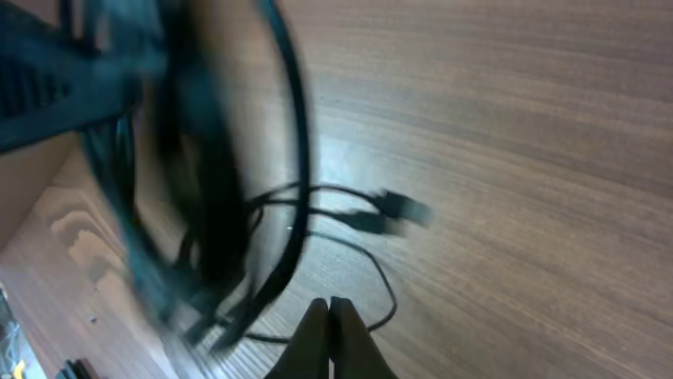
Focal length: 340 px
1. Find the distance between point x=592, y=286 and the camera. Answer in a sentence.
It's about 11.3 inches away.
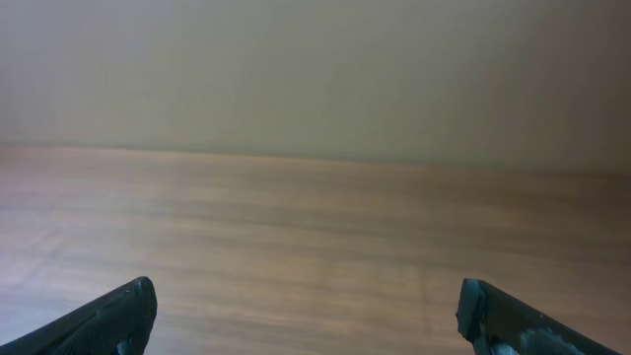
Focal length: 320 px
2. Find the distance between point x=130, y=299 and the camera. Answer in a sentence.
It's about 3.2 inches away.
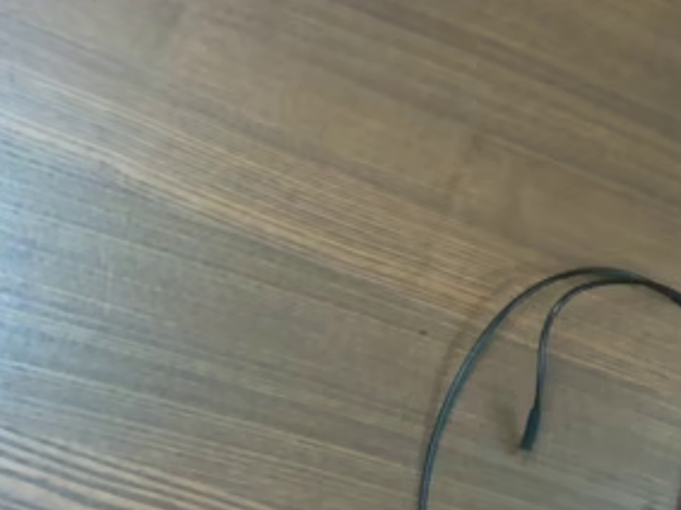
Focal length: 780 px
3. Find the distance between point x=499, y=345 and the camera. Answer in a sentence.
It's about 16.0 inches away.
